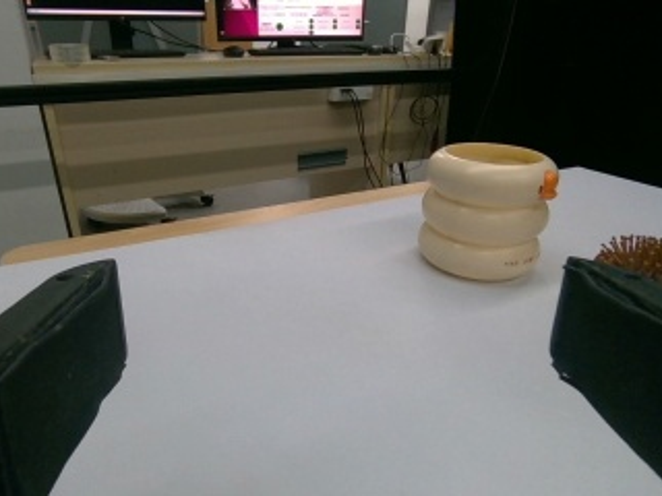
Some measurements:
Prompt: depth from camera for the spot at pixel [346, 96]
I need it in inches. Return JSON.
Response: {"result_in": 64.7}

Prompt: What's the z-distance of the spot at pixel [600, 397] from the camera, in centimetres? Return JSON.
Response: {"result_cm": 8.2}

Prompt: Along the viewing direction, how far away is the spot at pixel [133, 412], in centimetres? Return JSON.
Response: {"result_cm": 23.7}

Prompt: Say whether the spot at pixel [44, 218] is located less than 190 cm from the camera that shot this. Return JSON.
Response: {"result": true}

